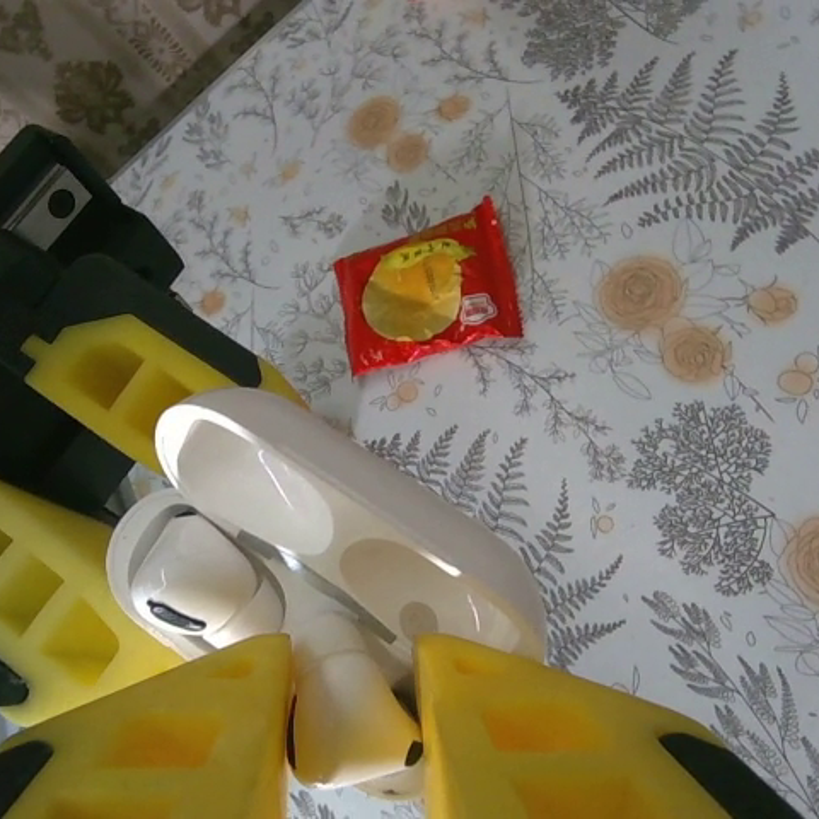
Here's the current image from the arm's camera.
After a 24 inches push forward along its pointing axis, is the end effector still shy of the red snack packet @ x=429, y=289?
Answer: no
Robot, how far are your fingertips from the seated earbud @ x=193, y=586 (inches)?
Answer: 1.0 inches
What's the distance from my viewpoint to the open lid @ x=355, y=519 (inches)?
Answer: 3.4 inches
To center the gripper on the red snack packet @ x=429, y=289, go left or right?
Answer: right
